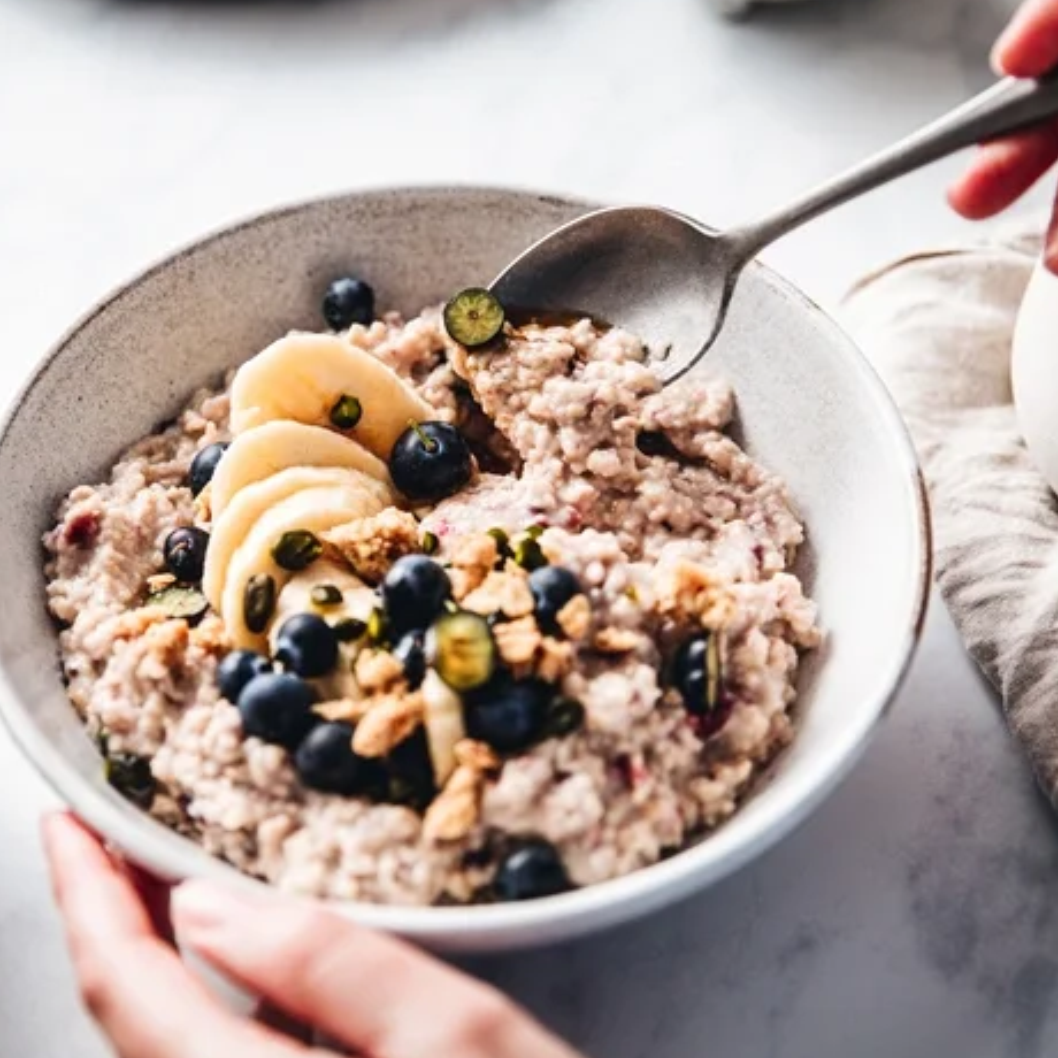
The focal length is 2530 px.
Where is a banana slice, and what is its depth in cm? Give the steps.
Location: (320, 387)
Edges: (235, 376), (431, 410)
Size in the image = √((431 - 235)² + (410 - 376)²) = 199 px
True size ≈ 3.6 cm
Depth = focal length · true size / size in the image = 2530 · 3.6 / 199 = 45.8 cm
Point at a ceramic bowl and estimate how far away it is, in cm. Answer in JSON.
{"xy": [412, 272], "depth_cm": 50.2}
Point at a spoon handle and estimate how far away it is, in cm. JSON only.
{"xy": [937, 146], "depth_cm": 44.1}
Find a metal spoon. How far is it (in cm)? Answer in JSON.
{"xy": [707, 261], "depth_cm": 47.2}
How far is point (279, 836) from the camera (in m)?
0.415
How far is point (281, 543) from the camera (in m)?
0.439
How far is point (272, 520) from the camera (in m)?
0.443
